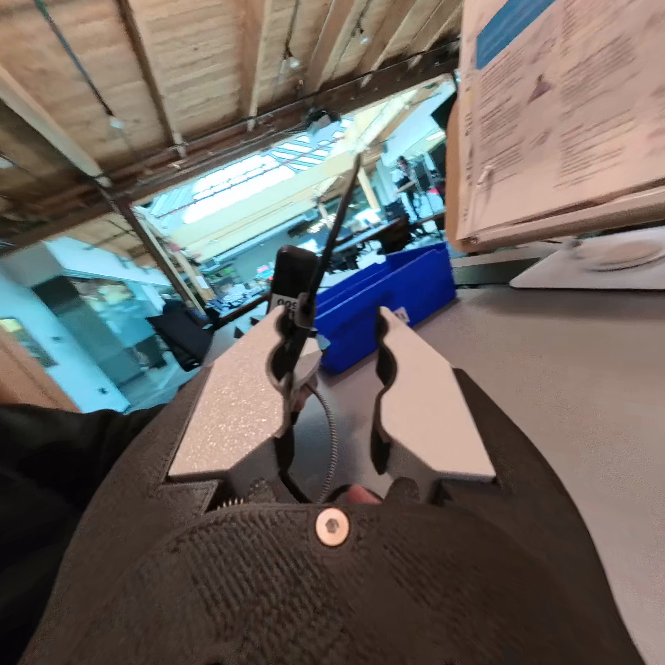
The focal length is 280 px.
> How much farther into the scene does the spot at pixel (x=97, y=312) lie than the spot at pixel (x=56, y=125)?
181.0 cm.
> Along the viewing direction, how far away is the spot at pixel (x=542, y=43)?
30.7 cm.
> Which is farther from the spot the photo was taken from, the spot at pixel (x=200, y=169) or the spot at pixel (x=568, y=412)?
The spot at pixel (x=200, y=169).
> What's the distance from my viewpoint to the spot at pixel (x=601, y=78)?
26.4 cm.
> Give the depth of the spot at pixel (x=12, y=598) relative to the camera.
23.4 cm.
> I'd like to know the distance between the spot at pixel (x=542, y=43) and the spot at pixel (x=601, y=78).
9.2 cm.
